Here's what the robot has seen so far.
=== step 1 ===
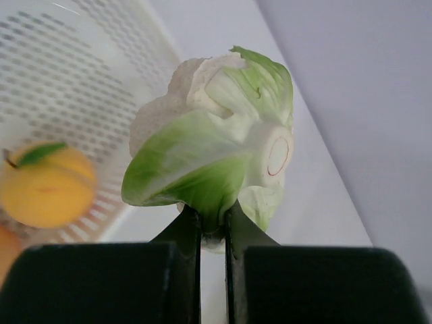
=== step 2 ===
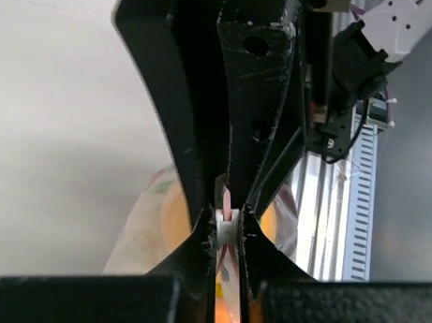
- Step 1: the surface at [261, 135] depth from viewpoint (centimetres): 12
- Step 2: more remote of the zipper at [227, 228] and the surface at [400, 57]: surface at [400, 57]
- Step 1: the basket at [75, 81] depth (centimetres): 30
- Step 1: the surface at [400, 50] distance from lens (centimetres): 46
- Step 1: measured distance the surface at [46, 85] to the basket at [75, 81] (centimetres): 3
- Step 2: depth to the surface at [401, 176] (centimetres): 55
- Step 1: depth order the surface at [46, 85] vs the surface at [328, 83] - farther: surface at [328, 83]
